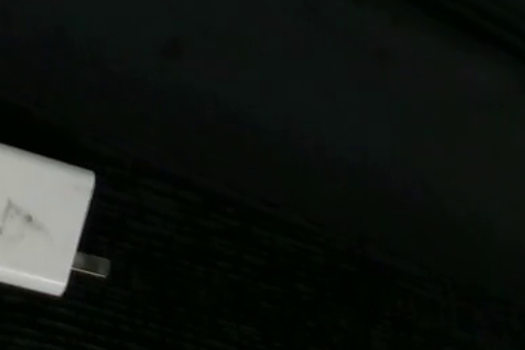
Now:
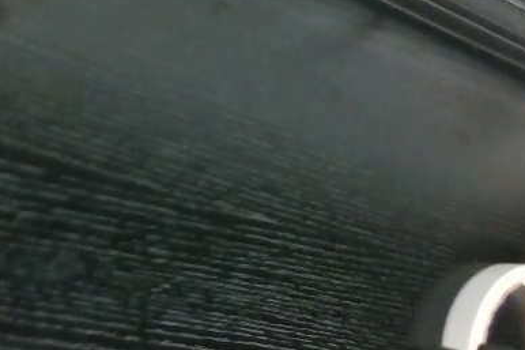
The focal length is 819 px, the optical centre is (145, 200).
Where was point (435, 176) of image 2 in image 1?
out of view
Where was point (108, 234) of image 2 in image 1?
[257, 267]
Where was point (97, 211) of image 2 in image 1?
[249, 243]
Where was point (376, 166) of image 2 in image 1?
out of view
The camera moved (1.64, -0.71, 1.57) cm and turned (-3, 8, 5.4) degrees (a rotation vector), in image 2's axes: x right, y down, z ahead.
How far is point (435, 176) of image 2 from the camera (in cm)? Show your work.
In image 1: out of view, so can't triangulate
Depth ≈ 45.6 cm
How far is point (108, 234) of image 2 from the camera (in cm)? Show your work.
In image 1: (257, 267)
Lens distortion: small
Corrected for the turn = (257, 267) rotated by (3, -8, -5.4) degrees = (146, 218)
Shift in x = 146 - 108 = 38 px
Pixels from centre = 146 - 145 = 1 px
Depth = (focal length * move right - pixels from centre * move ahead) / shift = (819 * 1.64 - 1 * 1.57) / 38 = (1343.16 - 1.57) / 38 = 1341.59 / 38 = 35.3 cm
